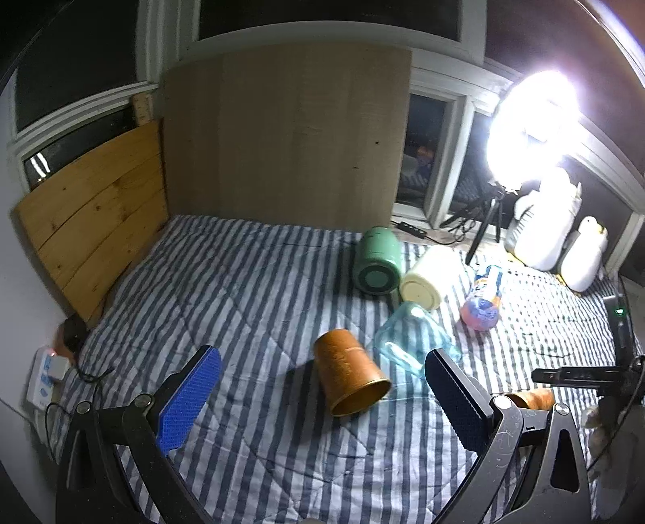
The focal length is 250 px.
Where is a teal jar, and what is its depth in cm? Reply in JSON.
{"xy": [377, 263], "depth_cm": 35.9}
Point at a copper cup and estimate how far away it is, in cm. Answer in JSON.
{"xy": [352, 381], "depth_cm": 22.6}
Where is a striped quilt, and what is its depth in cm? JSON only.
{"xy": [265, 454], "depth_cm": 21.3}
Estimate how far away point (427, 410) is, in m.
0.255
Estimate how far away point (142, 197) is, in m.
0.453
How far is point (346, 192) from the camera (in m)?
0.470
